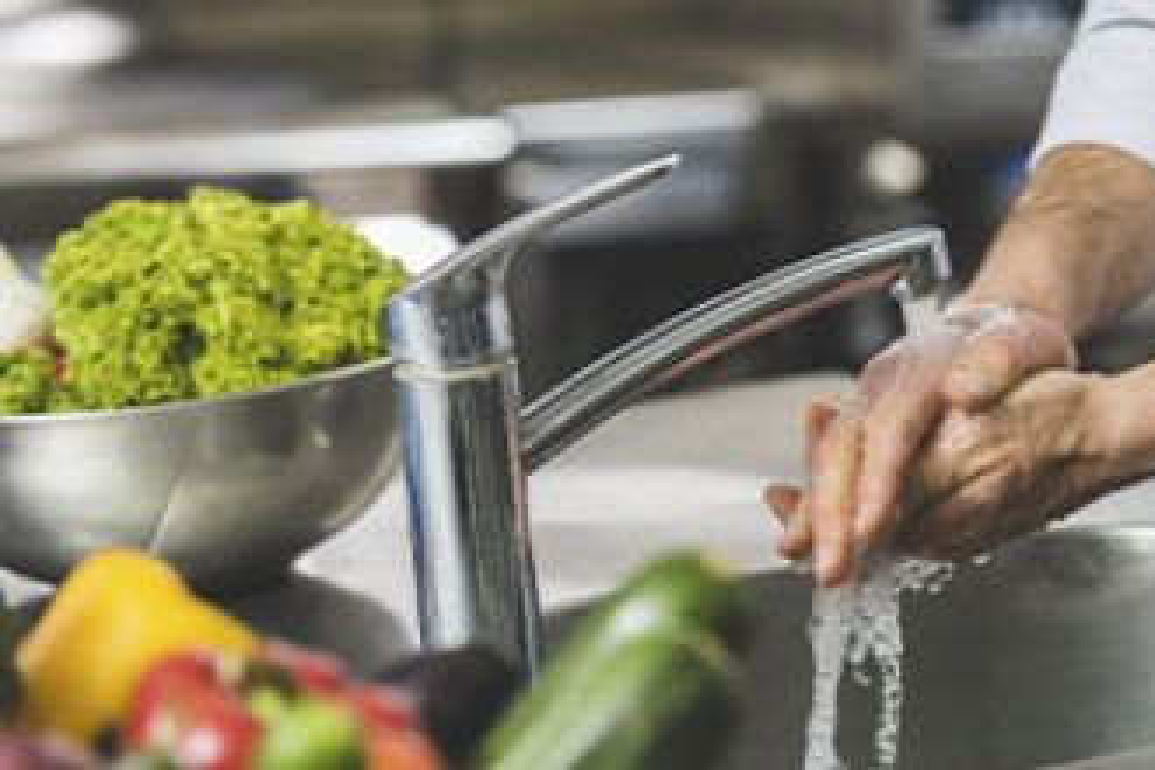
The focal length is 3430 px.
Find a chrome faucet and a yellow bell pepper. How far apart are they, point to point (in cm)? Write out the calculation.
Chrome faucet: pixel (516, 439), depth ≈ 162.9 cm
Yellow bell pepper: pixel (113, 642), depth ≈ 128.4 cm
Gap in the image plane ≈ 14.2 cm
Depth gap = 162.9 - 128.4 = 34.5 cm
Straight-line distance = sqrt(gap in the image plane^2 + depth gap^2) = sqrt(14.2^2 + 34.5^2) = 37.3 cm
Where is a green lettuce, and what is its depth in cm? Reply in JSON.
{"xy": [211, 299], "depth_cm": 186.6}
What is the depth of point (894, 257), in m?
1.705
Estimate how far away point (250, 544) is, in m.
1.920
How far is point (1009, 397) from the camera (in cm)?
189.6
